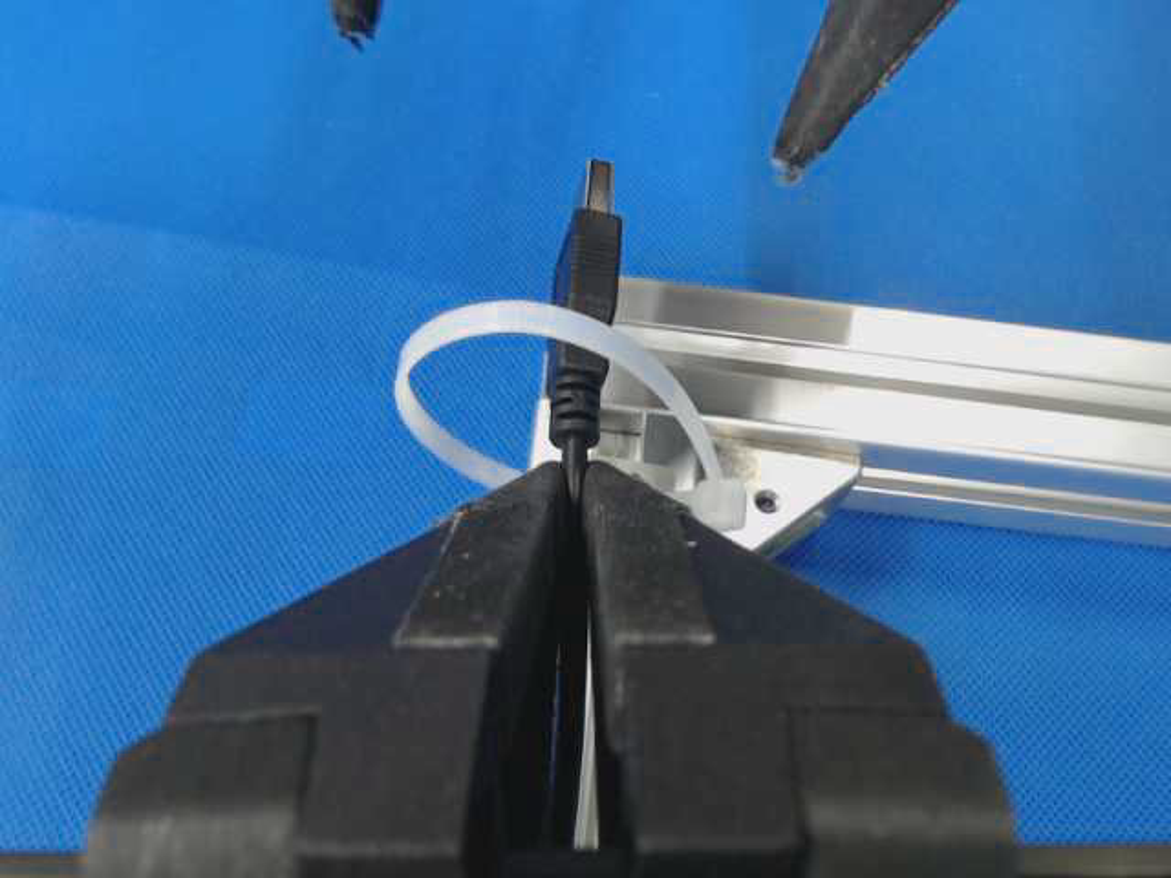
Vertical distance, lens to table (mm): 205
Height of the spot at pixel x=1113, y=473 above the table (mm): 29
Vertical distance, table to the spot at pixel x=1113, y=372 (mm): 31
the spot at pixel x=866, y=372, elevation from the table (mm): 28
